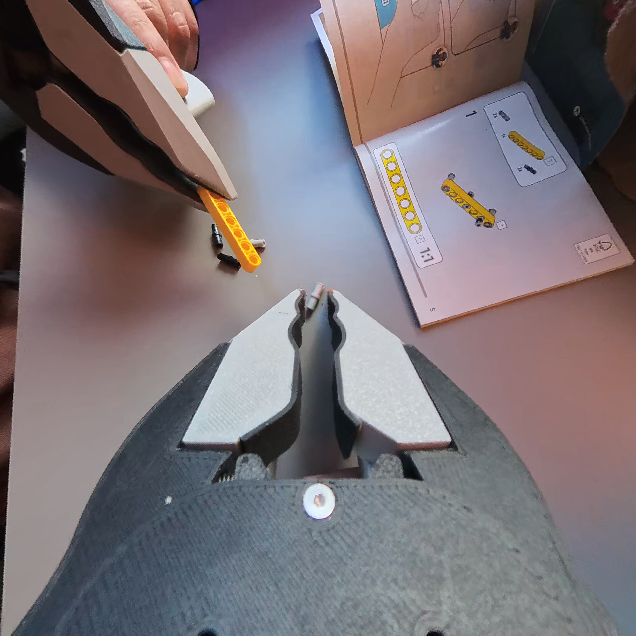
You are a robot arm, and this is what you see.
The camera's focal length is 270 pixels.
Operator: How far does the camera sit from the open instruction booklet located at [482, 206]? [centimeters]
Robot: 14.6 cm
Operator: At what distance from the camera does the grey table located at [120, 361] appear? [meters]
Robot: 0.174 m
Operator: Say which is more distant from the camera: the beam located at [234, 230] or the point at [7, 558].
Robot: the point at [7, 558]
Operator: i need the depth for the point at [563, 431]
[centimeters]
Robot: 12.1 cm
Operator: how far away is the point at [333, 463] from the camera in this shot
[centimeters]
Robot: 13.7 cm
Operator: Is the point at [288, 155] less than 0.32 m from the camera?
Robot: yes
